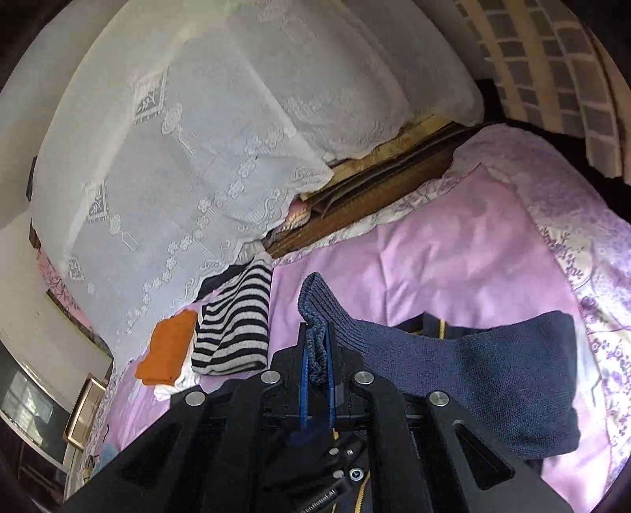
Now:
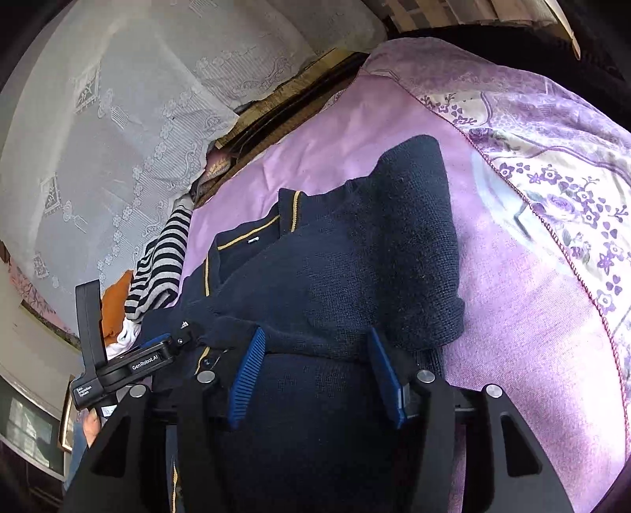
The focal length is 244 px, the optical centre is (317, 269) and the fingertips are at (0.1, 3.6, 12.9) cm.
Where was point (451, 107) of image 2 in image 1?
[568, 255]
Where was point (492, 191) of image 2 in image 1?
[584, 364]
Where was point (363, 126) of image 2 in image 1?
[487, 242]
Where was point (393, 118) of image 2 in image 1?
[516, 246]
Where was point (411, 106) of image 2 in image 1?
[533, 237]
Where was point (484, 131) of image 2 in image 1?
[591, 302]
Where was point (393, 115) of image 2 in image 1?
[516, 241]
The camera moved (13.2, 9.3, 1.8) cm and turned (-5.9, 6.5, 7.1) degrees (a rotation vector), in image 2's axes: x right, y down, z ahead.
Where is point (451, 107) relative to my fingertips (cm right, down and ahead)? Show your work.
In image 1: (568, 255)
Lens distortion: too large to triangulate
Depth by eye ≈ 17.8 cm
Right of the camera ≈ 13.6 cm
Down from the camera ≈ -16.4 cm
From the fingertips = (right, down, depth) − fingertips = (13.6, -16.4, 17.8) − (0.1, 3.6, 12.9) = (13.5, -20.0, 4.9) cm
Is that point where the fingertips would close? no
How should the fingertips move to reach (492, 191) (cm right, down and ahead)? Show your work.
In image 1: (584, 364)
Lens distortion: too large to triangulate
Depth by eye ≈ 11.7 cm
Right of the camera ≈ 10.9 cm
Down from the camera ≈ -4.9 cm
From the fingertips = (right, down, depth) − fingertips = (10.9, -4.9, 11.7) − (0.1, 3.6, 12.9) = (10.8, -8.5, -1.2) cm
Is that point where the fingertips would close? no
